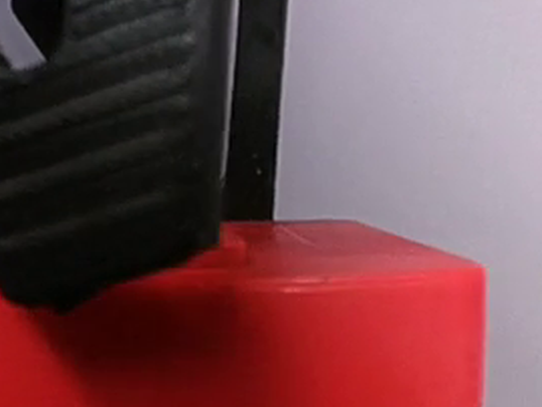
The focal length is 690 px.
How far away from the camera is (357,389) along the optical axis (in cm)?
6.3

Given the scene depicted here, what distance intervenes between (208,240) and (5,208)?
14 millimetres

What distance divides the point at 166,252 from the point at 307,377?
0.95 inches

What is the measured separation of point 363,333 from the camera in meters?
0.063

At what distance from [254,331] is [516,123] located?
500 millimetres

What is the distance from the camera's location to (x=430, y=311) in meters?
0.064

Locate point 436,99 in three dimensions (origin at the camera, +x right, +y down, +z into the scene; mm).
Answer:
(137, -84, 558)

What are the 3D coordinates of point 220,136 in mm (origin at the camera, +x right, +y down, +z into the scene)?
(-3, -4, 45)

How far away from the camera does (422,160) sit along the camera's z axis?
563mm

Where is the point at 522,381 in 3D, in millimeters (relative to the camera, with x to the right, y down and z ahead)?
(196, 139, 502)

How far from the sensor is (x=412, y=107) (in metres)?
0.570

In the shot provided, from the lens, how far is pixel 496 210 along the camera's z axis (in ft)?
1.720

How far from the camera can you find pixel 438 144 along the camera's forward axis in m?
0.555

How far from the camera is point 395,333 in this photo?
0.063 meters

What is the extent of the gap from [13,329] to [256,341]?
2.2cm

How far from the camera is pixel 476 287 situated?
2.57 inches
